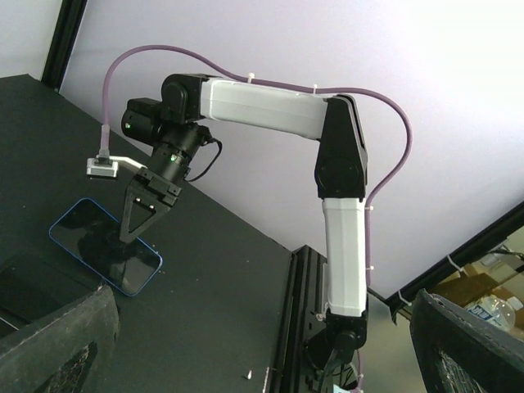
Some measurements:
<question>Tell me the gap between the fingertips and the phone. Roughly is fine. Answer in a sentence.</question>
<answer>I'd put it at 44 centimetres.</answer>
